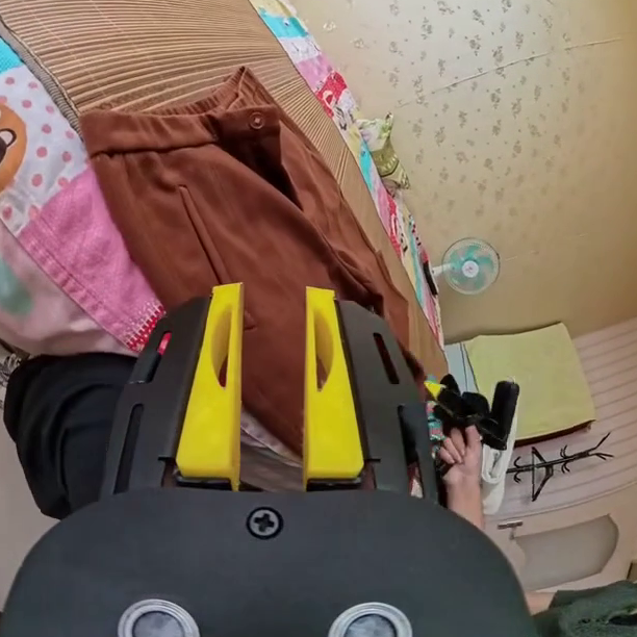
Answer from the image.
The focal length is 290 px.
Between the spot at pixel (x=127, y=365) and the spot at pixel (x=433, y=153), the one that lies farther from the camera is the spot at pixel (x=433, y=153).
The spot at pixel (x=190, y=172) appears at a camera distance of 28 cm.
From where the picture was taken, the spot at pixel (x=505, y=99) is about 134 cm away.
